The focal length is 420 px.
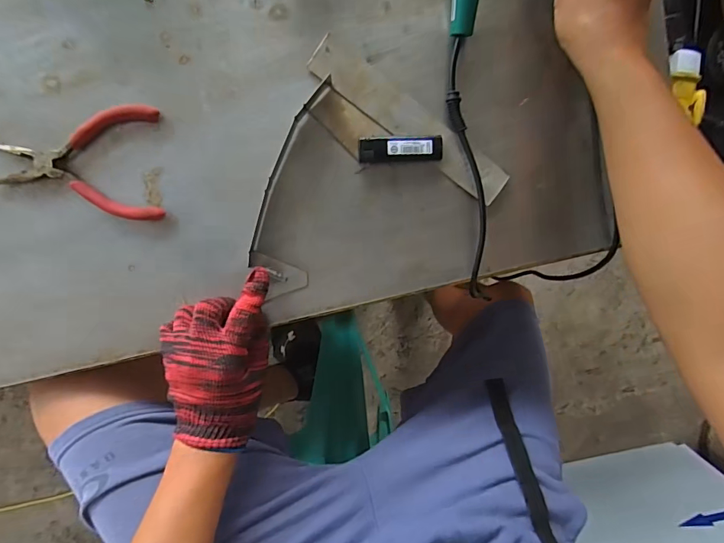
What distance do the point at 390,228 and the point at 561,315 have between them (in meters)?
1.04

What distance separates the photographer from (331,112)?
39.7 centimetres

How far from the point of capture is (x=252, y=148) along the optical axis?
1.292ft

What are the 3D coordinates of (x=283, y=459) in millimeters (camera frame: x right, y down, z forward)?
(-86, 206, 465)

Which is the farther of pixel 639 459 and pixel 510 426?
pixel 639 459

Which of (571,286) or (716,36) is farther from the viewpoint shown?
(571,286)

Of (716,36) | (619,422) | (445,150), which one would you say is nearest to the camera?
(445,150)

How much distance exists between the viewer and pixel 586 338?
1323 mm

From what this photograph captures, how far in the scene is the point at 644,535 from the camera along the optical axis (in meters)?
0.72

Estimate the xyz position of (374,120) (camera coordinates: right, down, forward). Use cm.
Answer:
(1.2, -14.3, 40.2)

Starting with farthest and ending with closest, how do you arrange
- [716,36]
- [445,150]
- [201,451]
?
1. [716,36]
2. [445,150]
3. [201,451]

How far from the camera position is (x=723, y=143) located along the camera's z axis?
0.59 m

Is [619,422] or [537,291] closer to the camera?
[537,291]

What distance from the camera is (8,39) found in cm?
36.9

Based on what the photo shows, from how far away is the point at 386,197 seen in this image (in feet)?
1.34

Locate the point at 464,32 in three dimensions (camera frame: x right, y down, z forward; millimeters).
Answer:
(93, -217, 385)

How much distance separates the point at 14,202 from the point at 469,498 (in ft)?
1.74

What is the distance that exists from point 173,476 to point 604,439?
1.45 meters

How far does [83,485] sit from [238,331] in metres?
0.23

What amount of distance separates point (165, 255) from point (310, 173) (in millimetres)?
158

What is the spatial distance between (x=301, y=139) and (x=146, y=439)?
1.105ft

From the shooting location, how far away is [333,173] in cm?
40.3

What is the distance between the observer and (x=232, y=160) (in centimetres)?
39.4
